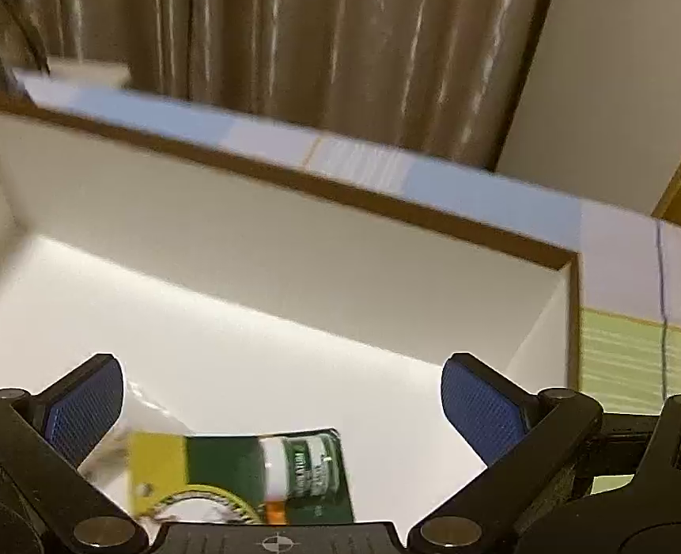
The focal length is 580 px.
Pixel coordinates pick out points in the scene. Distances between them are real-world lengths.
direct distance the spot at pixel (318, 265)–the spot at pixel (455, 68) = 1136 millimetres
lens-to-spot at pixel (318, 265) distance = 305 millimetres
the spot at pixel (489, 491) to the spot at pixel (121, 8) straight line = 1566 millimetres
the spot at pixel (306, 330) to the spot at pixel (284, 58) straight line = 1188 millimetres
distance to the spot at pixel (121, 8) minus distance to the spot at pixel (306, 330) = 988 millimetres
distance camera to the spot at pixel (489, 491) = 69 millimetres
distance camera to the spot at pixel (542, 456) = 78 millimetres
